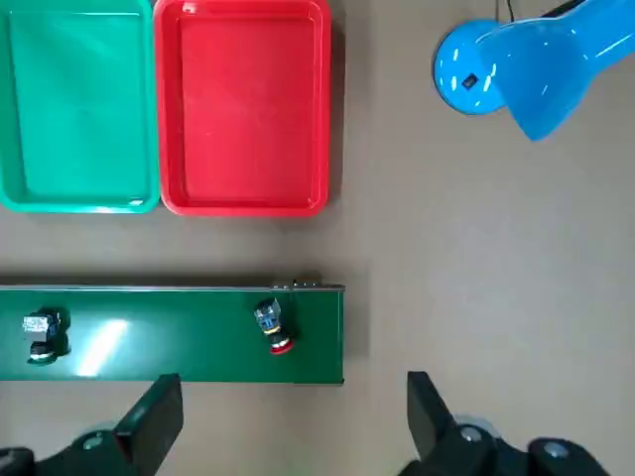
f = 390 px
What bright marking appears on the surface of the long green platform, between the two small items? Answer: A white streak of reflected light
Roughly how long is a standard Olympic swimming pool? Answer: An Olympic swimming pool is 50 metres long.
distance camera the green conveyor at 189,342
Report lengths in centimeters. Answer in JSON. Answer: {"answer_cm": 59.7}
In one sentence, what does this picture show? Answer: It shows a robot gripper's view of a beige surface with two colored trays, a green platform carrying two small items, and a glossy blue object.
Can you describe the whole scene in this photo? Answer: A green tray and a red tray sit side by side at the upper left of a plain beige surface, with a long green platform below them holding two small dark items. A shiny blue object with a round base is at the upper right. Two black gripper fingers reach in from the bottom edge.
